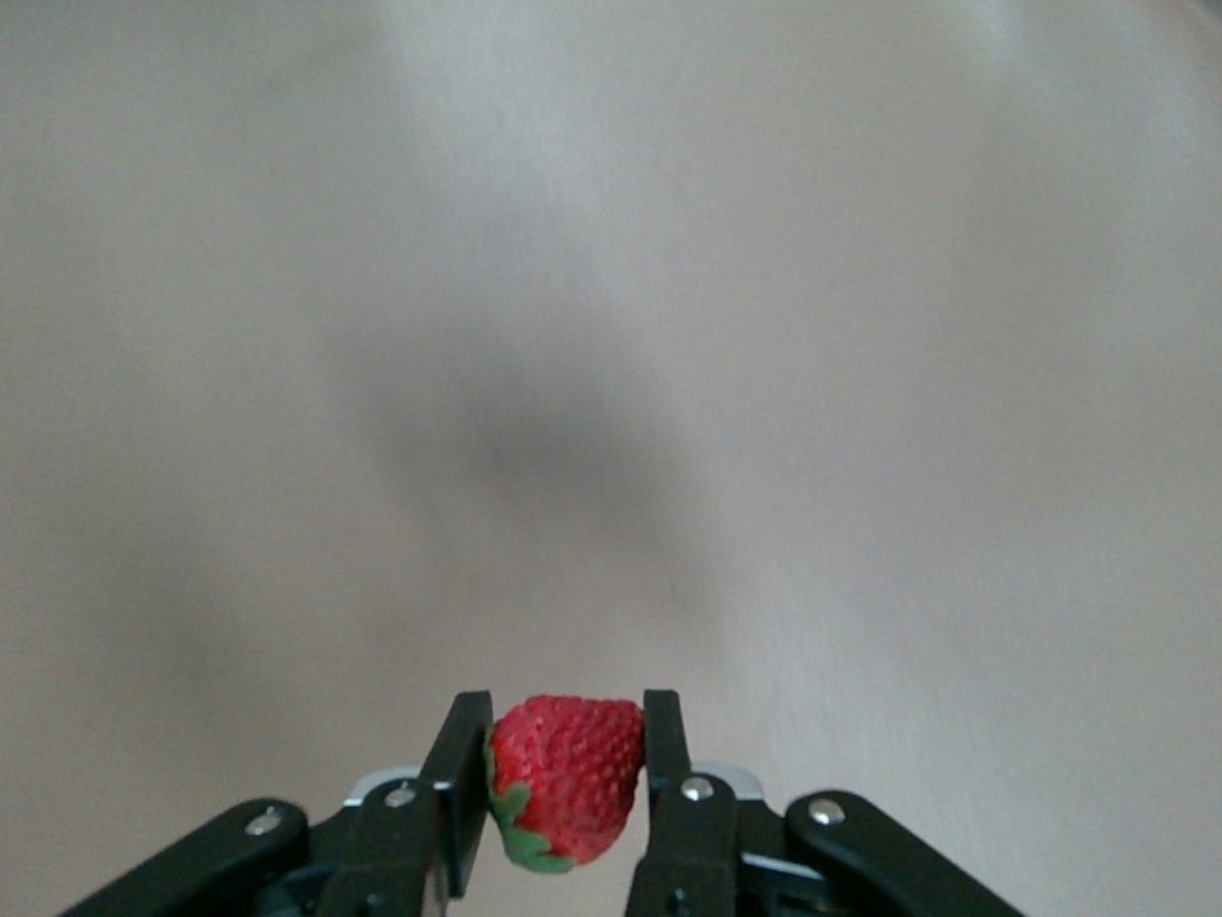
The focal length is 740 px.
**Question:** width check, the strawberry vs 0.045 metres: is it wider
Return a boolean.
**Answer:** False

